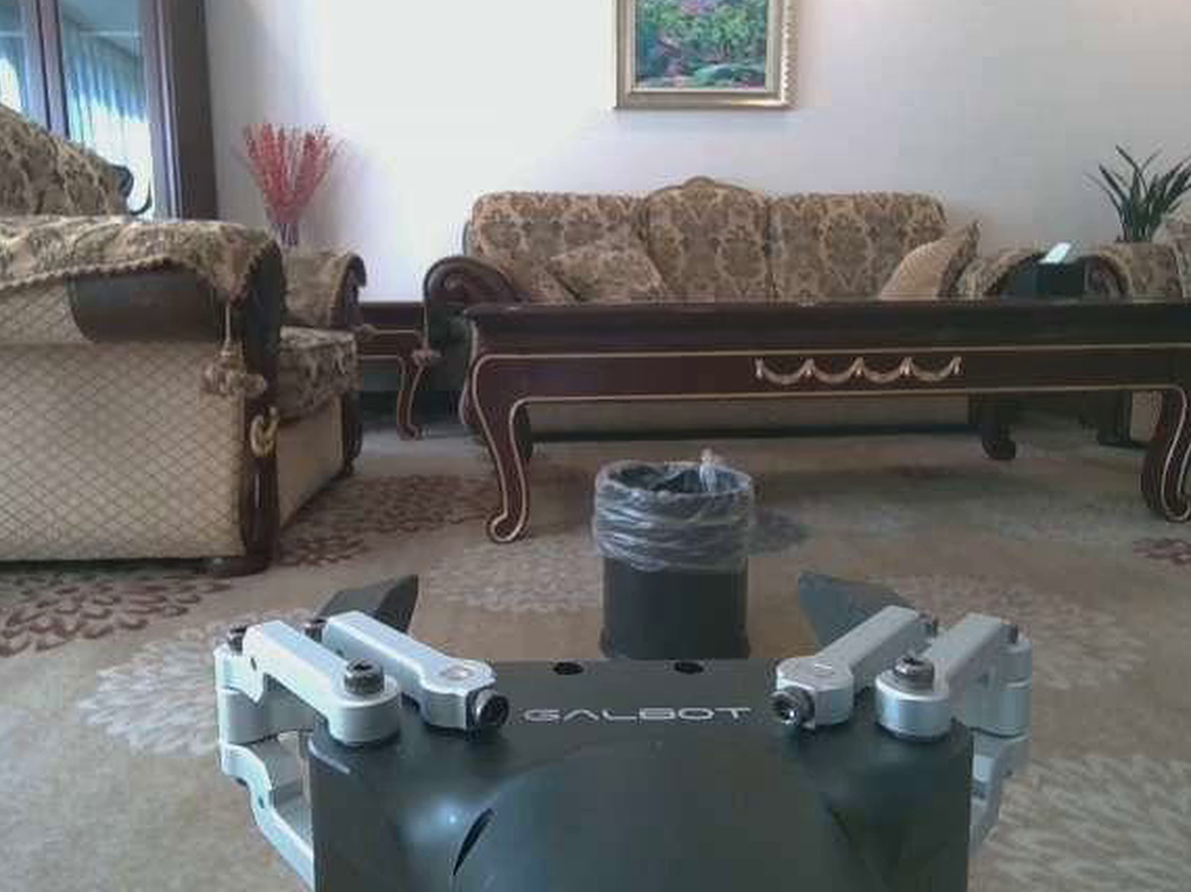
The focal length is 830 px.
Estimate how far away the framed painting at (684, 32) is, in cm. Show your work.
True span: about 76.8 cm
Opposite edges: (617, 32), (788, 32)
Apparent span = 788 - 617 = 171 px
Distance from the camera = focal length * true span / apparent span = 830 * 76.8 / 171 = 372.8 cm
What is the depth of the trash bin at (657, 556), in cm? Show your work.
True span: about 20.1 cm
Opposite edges: (602, 556), (746, 556)
Apparent span = 746 - 602 = 144 px
Distance from the camera = focal length * true span / apparent span = 830 * 20.1 / 144 = 115.9 cm
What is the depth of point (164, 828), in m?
0.829
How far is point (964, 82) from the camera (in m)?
3.733
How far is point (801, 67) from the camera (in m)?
3.698
